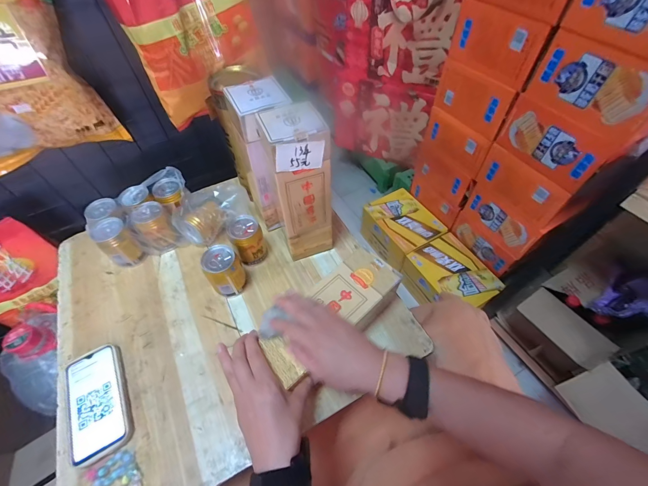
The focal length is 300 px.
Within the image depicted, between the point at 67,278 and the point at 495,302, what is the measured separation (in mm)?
1228

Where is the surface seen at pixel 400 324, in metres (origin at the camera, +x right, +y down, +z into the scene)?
(0.138, 0.147, 0.535)

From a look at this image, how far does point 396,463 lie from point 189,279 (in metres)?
0.529

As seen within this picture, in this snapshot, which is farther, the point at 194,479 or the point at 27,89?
the point at 27,89

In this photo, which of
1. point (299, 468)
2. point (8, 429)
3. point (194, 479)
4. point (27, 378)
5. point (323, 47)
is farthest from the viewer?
point (323, 47)

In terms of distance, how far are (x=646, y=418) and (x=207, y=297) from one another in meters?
0.923

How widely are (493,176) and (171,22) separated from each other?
85.0 centimetres

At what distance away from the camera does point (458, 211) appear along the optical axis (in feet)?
3.432

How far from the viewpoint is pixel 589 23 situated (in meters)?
0.546

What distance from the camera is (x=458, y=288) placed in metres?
0.974

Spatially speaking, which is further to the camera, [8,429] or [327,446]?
[8,429]

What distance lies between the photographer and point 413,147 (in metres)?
1.273

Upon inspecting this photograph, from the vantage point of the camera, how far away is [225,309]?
0.560 m

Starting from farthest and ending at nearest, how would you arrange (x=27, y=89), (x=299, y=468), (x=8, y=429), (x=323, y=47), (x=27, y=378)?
(x=323, y=47) > (x=8, y=429) > (x=27, y=378) > (x=27, y=89) > (x=299, y=468)

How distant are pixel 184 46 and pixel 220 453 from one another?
0.665m

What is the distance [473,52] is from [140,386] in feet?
3.366

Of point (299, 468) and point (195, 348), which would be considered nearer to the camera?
point (299, 468)

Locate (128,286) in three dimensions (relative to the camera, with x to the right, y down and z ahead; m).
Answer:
(-0.393, 0.087, 0.595)

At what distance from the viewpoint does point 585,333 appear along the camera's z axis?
71.2 centimetres

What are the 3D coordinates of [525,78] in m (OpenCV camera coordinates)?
(0.464, -0.379, 0.684)

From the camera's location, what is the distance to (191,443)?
436 mm

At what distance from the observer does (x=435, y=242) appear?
1075 millimetres

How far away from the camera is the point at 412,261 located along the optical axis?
1052mm
